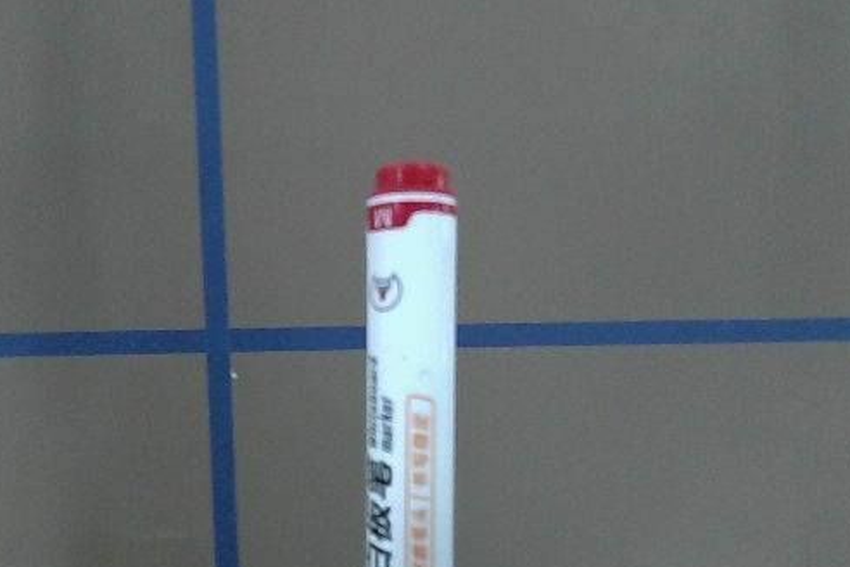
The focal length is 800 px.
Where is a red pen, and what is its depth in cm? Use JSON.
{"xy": [408, 510], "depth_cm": 12.7}
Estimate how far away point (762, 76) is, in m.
0.334
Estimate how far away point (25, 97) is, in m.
0.328
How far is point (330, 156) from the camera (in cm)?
33.2
